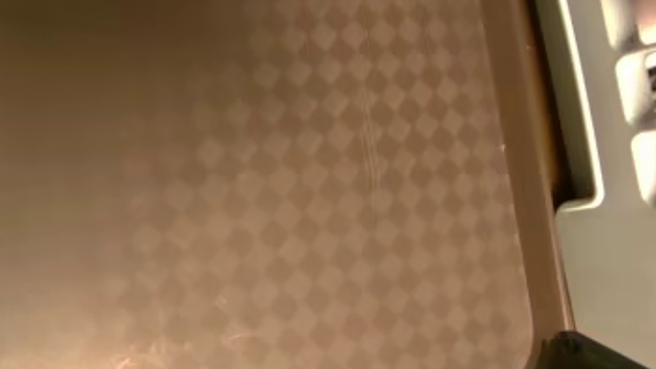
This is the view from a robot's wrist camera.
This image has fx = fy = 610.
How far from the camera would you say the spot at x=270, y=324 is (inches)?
Somewhere near 11.7 inches.

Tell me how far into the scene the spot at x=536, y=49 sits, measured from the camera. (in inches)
14.4 inches, roughly.

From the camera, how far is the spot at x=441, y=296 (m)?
I'd say 0.339 meters.

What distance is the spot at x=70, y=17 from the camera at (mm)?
Close to 261 millimeters.

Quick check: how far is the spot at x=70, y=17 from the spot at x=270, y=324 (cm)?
About 17.2 centimeters.

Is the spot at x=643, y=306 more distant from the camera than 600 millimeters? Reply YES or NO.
NO

